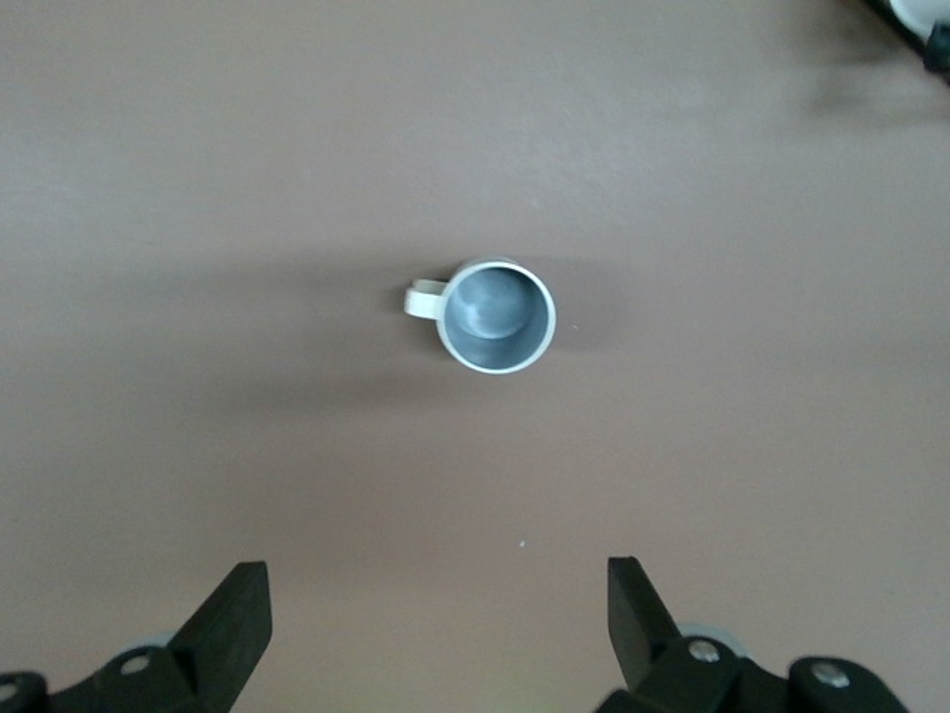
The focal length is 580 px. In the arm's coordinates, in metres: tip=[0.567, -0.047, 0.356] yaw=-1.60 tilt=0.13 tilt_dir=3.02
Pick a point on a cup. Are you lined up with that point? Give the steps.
Cup: pixel (493, 312)
Going straight down, the gripper lands at: (467, 329)
Offset right in the picture ≈ 0.024 m
Offset up in the picture ≈ 0.014 m
Picture right, in the arm's axes = (cos(yaw), sin(yaw)) = (cos(-1.60), sin(-1.60)) = (-0.029, -1.000)
Picture up, in the arm's axes = (-sin(yaw), cos(yaw)) = (1.000, -0.029)
Move = offset right * picture right + offset up * picture up = 0.024 * (-0.029, -1.000) + 0.014 * (1.000, -0.029) = (0.013, -0.024) m
New position = tip + move = (0.567, -0.047) + (0.013, -0.024) = (0.580, -0.071) m
Distance to move = sqrt(0.013^2 + (-0.024)^2) = 0.027 m
Lined up (within 0.02 m)? 0.027 >= 0.02, so no
